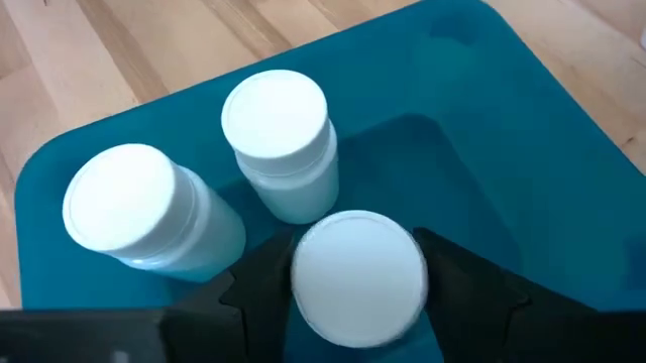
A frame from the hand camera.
When the wrist drifts left in the image from above the bottle at x=146, y=216, is it going away from or toward the white cap at x=359, y=283?
Answer: Away from
Would nudging the camera leftward bring the bottle at x=146, y=216 closer to the middle of the view?
Answer: Yes
